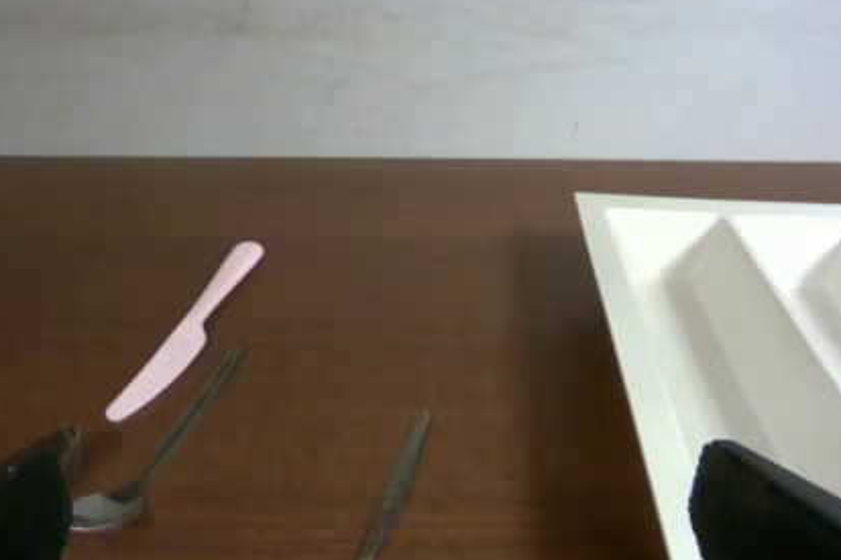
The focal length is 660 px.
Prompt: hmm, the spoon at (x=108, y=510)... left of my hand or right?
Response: left

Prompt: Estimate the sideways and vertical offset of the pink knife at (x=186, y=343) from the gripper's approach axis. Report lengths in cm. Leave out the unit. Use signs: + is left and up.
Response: (11.5, -14.6)

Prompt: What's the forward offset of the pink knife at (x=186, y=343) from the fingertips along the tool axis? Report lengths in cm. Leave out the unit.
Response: 24.6

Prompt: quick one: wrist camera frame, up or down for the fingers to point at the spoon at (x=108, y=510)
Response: down

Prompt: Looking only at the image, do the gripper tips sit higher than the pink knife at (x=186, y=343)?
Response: no

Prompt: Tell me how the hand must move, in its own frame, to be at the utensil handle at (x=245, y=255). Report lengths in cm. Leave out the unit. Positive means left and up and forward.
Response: (9.8, -13.6, 33.8)

